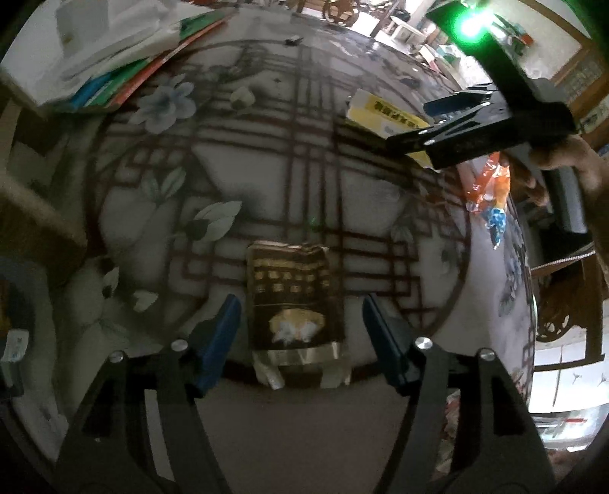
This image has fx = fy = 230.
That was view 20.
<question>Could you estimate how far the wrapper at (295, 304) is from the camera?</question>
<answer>14.7cm</answer>
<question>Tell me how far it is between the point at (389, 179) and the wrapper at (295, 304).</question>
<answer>15.5cm</answer>
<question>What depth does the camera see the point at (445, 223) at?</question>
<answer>22.6cm</answer>
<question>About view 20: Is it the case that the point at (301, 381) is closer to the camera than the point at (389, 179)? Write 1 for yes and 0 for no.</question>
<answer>1</answer>
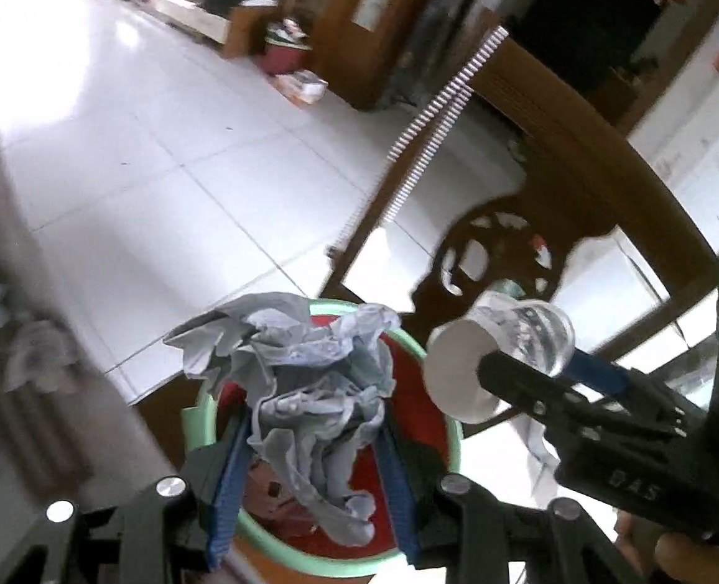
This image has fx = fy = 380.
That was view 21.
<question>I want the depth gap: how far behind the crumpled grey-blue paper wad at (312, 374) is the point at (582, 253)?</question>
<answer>117.7cm</answer>
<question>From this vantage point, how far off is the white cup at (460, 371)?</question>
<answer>17.5cm</answer>
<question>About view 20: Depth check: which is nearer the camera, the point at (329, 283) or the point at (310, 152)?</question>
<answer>The point at (329, 283)</answer>
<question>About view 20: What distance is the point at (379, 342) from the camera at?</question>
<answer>8.9cm</answer>
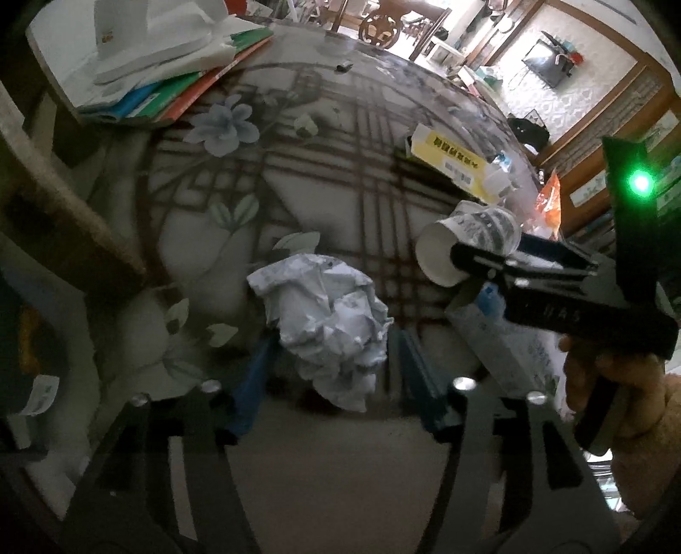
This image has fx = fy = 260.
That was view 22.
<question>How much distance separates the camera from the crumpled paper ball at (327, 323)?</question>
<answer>11.1cm</answer>
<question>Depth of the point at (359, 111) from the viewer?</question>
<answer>27.2cm</answer>
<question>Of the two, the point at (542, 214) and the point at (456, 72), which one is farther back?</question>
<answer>The point at (456, 72)</answer>
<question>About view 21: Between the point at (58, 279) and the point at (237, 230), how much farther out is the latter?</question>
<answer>37.6cm</answer>
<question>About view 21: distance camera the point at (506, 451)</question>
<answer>121.3cm</answer>
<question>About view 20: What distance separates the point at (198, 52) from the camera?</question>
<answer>21.2cm</answer>
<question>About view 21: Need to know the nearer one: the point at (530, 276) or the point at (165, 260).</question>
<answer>The point at (530, 276)</answer>
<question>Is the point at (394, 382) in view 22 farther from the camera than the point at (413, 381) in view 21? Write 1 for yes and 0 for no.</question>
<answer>0</answer>
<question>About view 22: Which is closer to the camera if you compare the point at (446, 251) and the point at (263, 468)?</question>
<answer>The point at (263, 468)</answer>
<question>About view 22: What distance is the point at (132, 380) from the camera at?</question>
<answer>10.5cm</answer>
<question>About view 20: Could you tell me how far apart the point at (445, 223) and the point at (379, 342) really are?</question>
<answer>19.7cm</answer>
